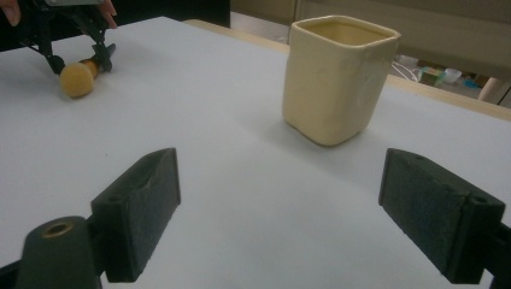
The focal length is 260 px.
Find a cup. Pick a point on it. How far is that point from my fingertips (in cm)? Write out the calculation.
Where the fingertips would meet: pixel (276, 159), depth ≈ 11.2 cm
Cup: pixel (342, 47), depth ≈ 21.0 cm
Forward = object depth − fingertip depth = 21.0 − 11.2 = 9.8 cm
Right of the fingertips ≈ 6.1 cm
Down from the fingertips ≈ -8.4 cm
Total distance = √(forward² + right² + down²) = √(9.8² + 6.1² + (-8.4)²) = 14.3 cm
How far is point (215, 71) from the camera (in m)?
0.415
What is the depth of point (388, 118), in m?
0.330
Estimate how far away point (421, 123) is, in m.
0.326
